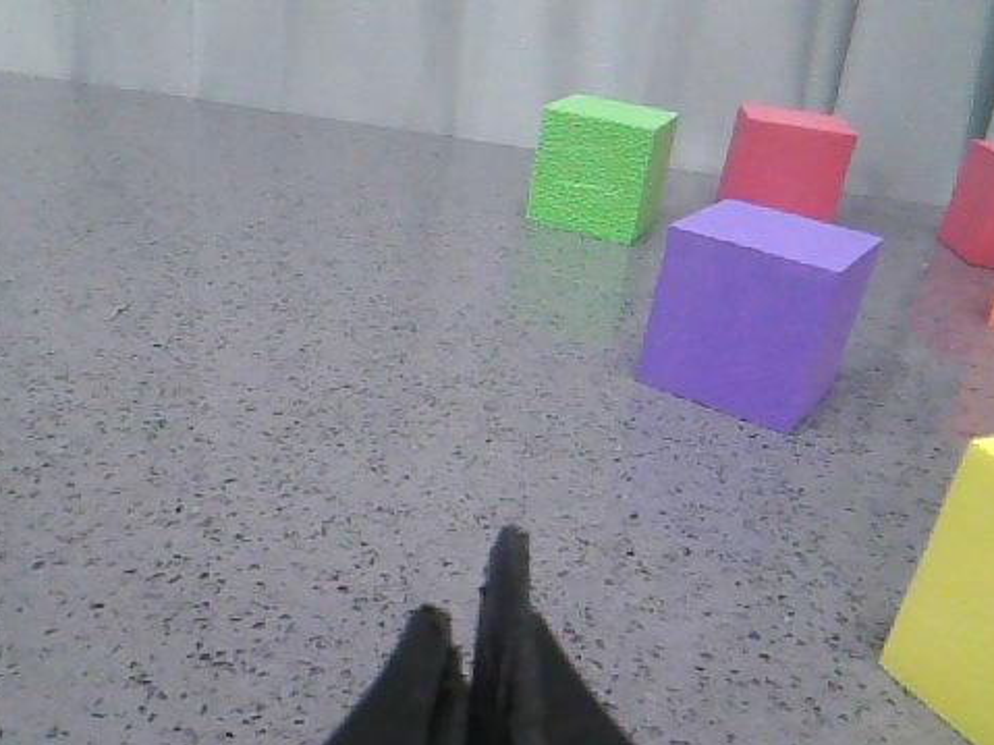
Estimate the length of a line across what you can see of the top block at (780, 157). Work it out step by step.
Physical span ≈ 6.6 cm
Opposite edges: (731, 147), (847, 171)
Span in pixels = sqrt((847 - 731)^2 + (171 - 147)^2) = 118 px
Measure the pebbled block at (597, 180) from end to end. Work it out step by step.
Physical span ≈ 7.3 cm
Opposite edges: (588, 234), (613, 99)
Span in pixels = sqrt((613 - 588)^2 + (234 - 99)^2) = 137 px
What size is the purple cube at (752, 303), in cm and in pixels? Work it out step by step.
Physical span ≈ 7.6 cm
Opposite edges: (718, 408), (783, 213)
Span in pixels = sqrt((783 - 718)^2 + (408 - 213)^2) = 206 px
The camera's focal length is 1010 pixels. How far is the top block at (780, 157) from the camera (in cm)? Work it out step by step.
Distance = focal length * physical span / span in pixels = 1010 * 6.6 / 118 = 56.5 cm
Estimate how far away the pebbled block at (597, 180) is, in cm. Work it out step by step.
Distance = focal length * physical span / span in pixels = 1010 * 7.3 / 137 = 53.8 cm
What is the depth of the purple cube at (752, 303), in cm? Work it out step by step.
Distance = focal length * physical span / span in pixels = 1010 * 7.6 / 206 = 37.3 cm
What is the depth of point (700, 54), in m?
0.692
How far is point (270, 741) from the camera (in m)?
0.198
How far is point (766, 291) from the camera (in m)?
0.339
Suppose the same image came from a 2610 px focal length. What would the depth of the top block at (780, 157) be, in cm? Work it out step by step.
Distance = focal length * physical span / span in pixels = 2610 * 6.6 / 118 = 146.0 cm
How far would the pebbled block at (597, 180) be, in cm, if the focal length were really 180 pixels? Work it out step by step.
Distance = focal length * physical span / span in pixels = 180 * 7.3 / 137 = 9.6 cm
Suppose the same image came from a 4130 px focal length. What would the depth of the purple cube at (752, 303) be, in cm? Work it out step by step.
Distance = focal length * physical span / span in pixels = 4130 * 7.6 / 206 = 152.4 cm
